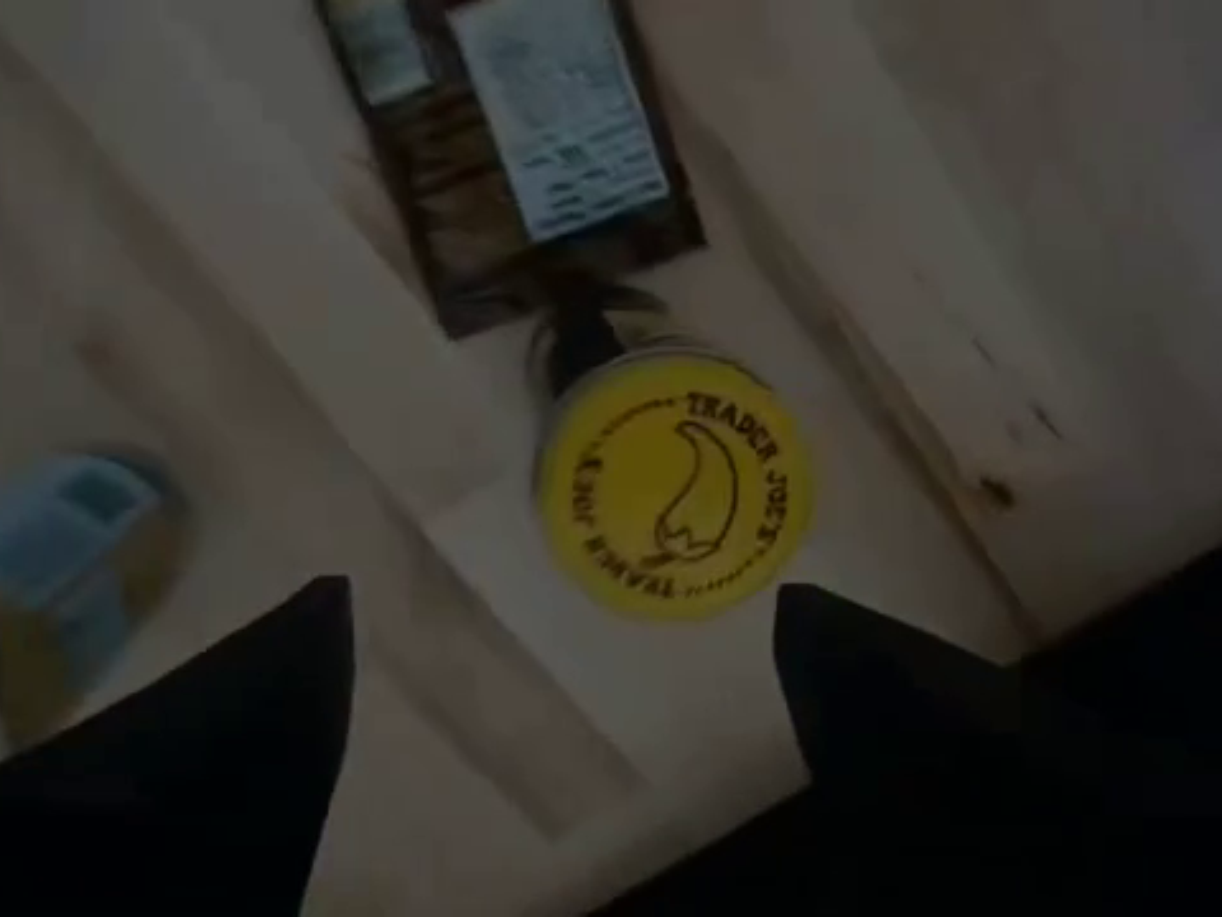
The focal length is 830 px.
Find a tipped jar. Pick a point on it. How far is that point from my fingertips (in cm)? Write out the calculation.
Where the fingertips would meet: pixel (575, 603), depth ≈ 10.9 cm
Tipped jar: pixel (665, 485), depth ≈ 14.3 cm
Ahead = object depth - fingertip depth = 14.3 - 10.9 = 3.4 cm
Right of the fingertips ≈ 1.9 cm
Down from the fingertips ≈ -1.5 cm
Total distance = √(ahead² + right² + down²) = √(3.4² + 1.9² + (-1.5)²) = 4.2 cm
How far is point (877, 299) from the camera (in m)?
0.240
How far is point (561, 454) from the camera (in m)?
0.146
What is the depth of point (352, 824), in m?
0.305
